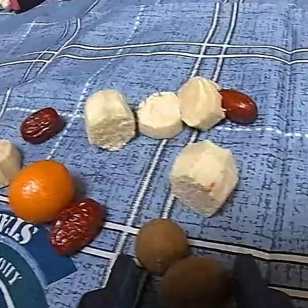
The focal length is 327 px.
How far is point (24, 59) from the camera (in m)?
0.279
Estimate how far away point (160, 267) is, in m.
0.122
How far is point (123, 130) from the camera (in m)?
0.173
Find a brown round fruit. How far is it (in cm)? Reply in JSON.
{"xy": [197, 288], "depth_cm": 10.7}
